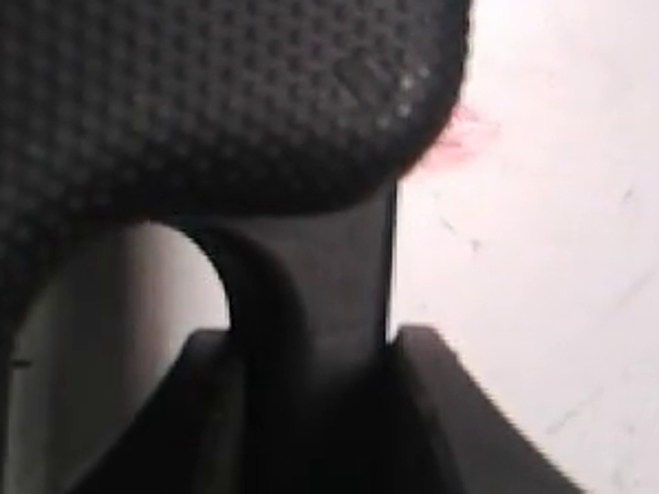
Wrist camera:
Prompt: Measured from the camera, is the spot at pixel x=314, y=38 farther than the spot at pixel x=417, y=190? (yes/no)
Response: No

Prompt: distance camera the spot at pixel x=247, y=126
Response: Approx. 7.8 cm

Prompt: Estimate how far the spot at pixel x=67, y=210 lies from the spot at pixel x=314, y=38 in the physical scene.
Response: Approx. 2.2 cm

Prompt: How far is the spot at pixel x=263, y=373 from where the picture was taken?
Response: Approx. 10.5 cm

